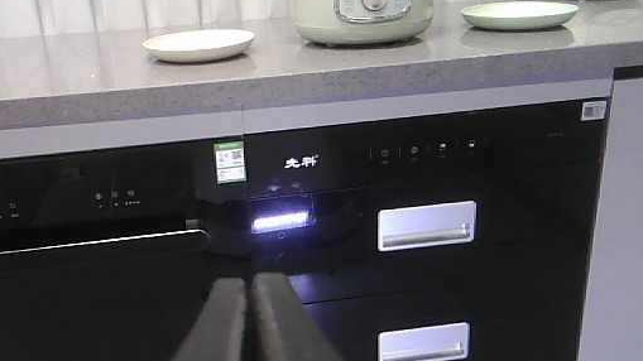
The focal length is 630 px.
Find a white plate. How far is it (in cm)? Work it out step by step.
Location: (226, 48)
Opposite edges: (143, 45), (249, 45)
Size in pixels = 249 - 143 = 106 px
Actual size ~ 18.8 cm
Distance from the camera = focal length * actual size / size in pixels = 630 * 18.8 / 106 = 111.7 cm
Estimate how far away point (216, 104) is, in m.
0.924
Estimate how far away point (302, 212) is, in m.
1.013
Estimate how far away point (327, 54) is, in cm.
103.4
